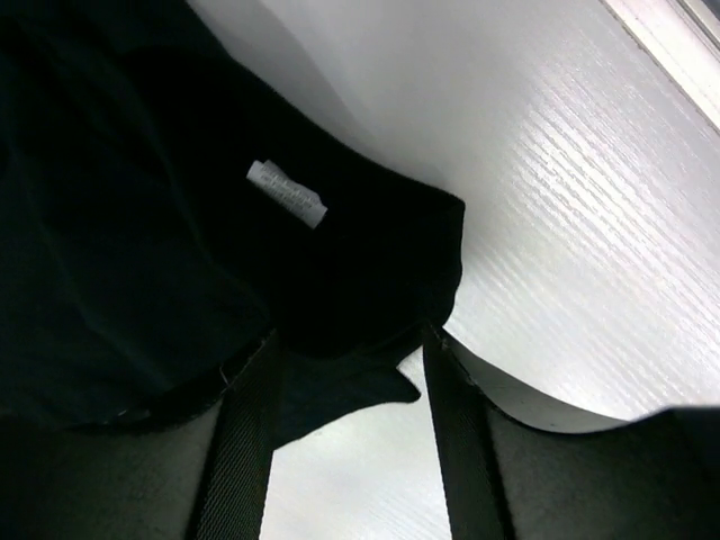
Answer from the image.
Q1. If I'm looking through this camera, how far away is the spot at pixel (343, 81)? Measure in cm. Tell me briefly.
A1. About 14.7 cm.

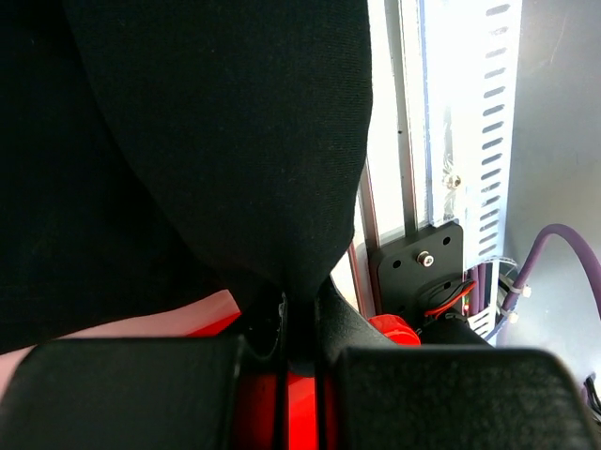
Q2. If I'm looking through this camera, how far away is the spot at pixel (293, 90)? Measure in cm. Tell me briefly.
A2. About 10.4 cm.

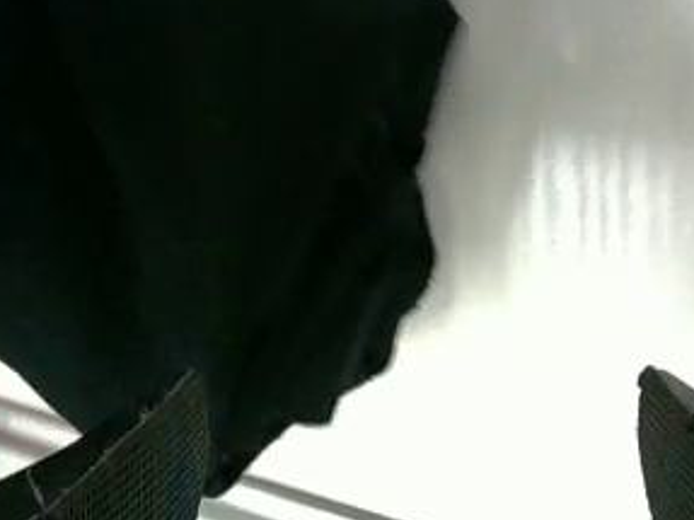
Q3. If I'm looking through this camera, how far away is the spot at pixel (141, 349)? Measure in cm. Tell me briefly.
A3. About 19.2 cm.

